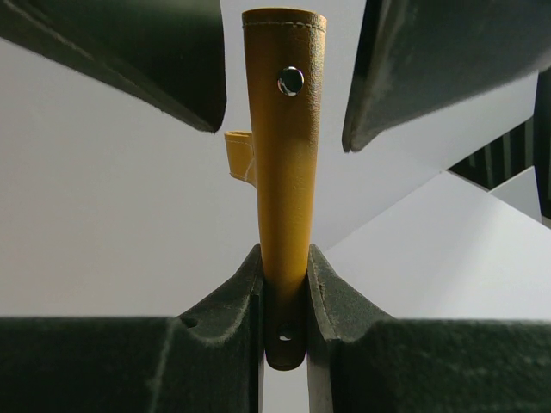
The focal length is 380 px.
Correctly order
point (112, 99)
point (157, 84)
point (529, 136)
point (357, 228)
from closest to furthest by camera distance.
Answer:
point (157, 84) < point (112, 99) < point (357, 228) < point (529, 136)

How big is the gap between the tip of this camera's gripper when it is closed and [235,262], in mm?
650

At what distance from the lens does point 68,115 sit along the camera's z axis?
565 millimetres

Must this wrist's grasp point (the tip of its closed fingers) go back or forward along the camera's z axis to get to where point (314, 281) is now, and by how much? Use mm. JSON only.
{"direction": "back", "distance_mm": 46}

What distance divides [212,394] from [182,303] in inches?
30.05

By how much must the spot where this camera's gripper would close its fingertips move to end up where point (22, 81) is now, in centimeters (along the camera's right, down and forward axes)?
(-35.3, -19.1, 37.9)

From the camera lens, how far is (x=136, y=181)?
64.1 cm

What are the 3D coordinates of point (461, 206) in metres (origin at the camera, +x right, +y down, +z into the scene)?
(0.404, -0.001, 0.792)

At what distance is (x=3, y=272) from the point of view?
0.622 meters

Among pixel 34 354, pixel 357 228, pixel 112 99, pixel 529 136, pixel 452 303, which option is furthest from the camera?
pixel 529 136

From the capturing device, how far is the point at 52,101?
551 mm

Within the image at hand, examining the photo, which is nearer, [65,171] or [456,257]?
[65,171]

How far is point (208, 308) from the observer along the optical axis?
0.274 ft

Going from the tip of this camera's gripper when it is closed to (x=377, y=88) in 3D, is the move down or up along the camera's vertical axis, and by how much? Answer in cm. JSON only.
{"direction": "up", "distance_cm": 3.6}

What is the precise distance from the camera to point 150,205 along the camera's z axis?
668mm

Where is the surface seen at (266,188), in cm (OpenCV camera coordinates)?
(-0.2, -0.5, 10.2)

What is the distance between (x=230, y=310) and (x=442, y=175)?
0.908 metres

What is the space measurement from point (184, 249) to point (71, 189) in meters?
0.221

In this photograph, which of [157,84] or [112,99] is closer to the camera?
[157,84]

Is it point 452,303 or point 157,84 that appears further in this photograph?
point 452,303

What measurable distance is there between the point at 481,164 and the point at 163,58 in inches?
124.17

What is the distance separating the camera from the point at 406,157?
0.824 metres

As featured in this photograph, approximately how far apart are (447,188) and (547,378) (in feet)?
2.956

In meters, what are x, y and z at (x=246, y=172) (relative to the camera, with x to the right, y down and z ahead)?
(-0.010, -0.012, 0.137)

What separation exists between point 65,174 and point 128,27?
608 millimetres

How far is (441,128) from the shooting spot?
2.711 feet

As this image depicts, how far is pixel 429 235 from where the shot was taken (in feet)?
2.526
